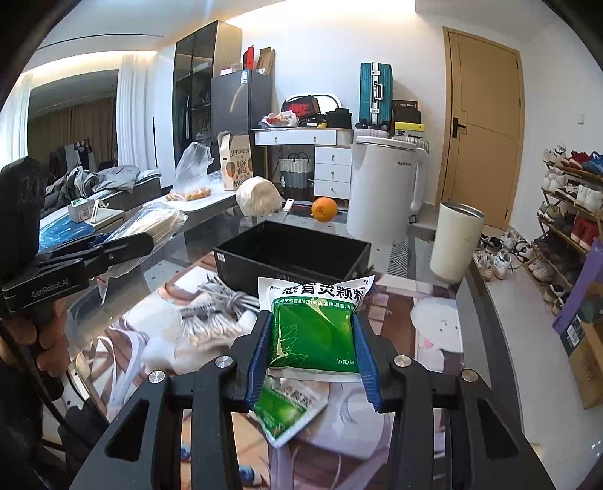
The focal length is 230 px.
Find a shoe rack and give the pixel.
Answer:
(569, 204)

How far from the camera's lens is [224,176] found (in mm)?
1216

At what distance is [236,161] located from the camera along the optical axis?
1.20 metres

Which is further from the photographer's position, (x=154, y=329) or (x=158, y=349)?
(x=154, y=329)

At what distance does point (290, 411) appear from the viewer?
162 mm

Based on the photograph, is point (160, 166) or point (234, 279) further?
point (160, 166)

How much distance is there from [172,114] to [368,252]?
128.92 inches

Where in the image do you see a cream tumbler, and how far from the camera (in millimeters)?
[454,241], 314 millimeters

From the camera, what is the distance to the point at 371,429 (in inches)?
6.15

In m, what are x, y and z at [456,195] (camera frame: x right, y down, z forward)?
(1.505, -0.682, 2.008)

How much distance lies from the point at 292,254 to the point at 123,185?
1.78 metres

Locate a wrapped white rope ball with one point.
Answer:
(258, 196)

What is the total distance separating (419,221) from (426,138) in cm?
86.0

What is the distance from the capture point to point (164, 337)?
9.11 inches

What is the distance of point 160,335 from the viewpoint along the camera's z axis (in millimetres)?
232

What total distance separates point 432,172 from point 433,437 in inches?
97.45

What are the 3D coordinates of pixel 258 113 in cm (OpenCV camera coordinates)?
(-56.2, -154.1, 201.1)

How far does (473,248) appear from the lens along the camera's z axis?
308 mm

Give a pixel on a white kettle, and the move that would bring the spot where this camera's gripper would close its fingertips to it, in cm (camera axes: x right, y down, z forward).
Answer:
(381, 192), offset (13.4, -17.2, 30.1)

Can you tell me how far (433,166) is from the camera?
1.96 m

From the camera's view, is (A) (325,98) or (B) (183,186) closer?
(B) (183,186)
